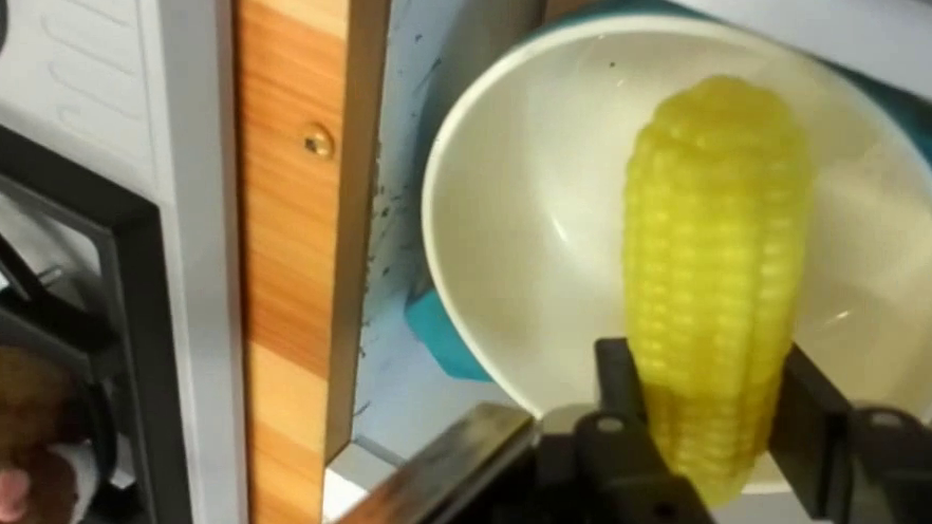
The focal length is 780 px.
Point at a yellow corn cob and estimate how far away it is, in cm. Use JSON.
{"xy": [720, 167], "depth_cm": 12.9}
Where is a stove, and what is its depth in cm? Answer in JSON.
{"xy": [67, 130], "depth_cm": 16.6}
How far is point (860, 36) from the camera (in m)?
0.116
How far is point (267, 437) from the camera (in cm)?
22.0
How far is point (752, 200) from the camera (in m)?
0.130
